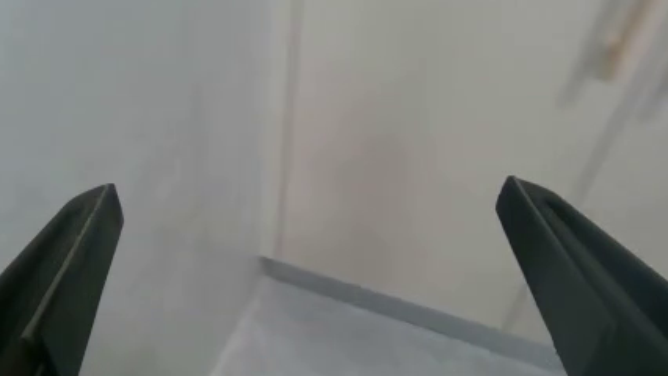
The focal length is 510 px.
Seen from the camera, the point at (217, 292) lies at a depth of 29.7 inches.
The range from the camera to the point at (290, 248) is 35.9 inches.
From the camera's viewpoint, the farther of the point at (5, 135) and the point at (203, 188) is the point at (203, 188).
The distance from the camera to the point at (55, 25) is 12.3 inches.
